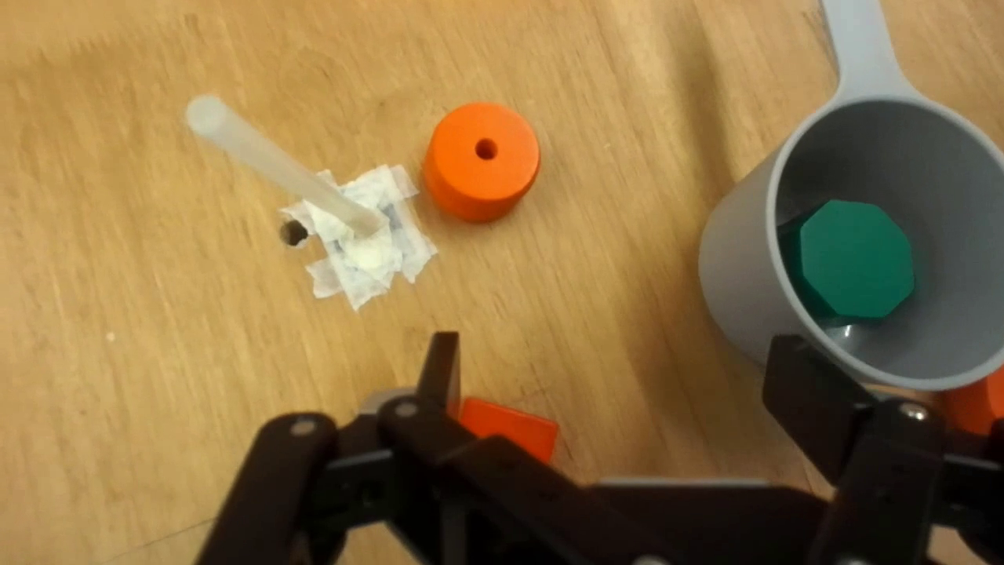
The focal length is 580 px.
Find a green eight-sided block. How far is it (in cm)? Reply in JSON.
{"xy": [856, 259], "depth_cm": 17.3}
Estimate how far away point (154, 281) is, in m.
0.187
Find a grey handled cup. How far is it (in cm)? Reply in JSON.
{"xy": [734, 267], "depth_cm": 17.7}
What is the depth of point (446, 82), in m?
0.214
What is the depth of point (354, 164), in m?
0.204
